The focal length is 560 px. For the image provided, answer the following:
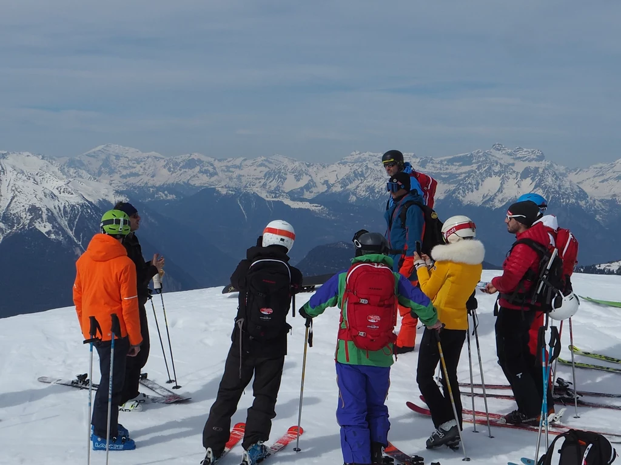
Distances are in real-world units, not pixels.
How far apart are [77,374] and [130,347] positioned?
157 inches

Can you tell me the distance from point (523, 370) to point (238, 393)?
11.6ft

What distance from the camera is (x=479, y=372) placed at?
984 cm

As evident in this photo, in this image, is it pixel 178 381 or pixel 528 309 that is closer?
pixel 528 309

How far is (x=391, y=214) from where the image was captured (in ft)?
30.0

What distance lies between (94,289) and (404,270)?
499 cm

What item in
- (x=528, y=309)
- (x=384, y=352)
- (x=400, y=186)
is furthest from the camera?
(x=400, y=186)

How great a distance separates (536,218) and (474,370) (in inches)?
150

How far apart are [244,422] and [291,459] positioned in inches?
52.0

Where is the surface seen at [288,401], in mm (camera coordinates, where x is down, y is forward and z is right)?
(2547, 8344, -323)

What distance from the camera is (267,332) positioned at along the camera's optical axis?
228 inches

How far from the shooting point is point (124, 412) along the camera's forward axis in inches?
301

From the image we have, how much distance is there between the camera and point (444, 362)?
6.17 metres

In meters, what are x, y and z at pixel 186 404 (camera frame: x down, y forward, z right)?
(2.56, 8.25, -1.84)

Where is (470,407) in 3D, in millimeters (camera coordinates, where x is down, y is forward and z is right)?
(2493, 7914, 2286)

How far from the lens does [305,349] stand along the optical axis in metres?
6.20

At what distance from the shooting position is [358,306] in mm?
5422

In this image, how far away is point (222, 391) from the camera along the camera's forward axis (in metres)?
5.89

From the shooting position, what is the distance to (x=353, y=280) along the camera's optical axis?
5.44 meters

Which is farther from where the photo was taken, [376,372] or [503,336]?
[503,336]

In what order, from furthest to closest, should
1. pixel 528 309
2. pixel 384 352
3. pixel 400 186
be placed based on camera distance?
pixel 400 186 → pixel 528 309 → pixel 384 352

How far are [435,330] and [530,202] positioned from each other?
2.32 meters
